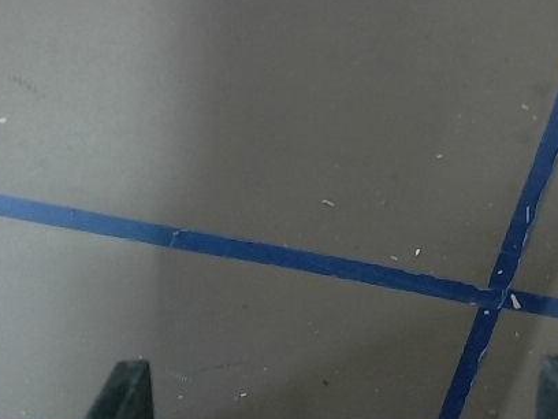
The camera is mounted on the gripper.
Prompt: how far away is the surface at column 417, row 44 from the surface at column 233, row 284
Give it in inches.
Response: 5.0 in

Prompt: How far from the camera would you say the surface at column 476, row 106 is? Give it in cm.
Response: 24.4 cm

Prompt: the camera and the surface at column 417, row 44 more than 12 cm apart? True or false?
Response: true

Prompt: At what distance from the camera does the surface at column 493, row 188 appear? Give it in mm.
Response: 257 mm

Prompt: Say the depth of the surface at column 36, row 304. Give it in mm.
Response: 292 mm

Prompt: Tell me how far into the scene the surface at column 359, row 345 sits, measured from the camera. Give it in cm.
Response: 29.0 cm

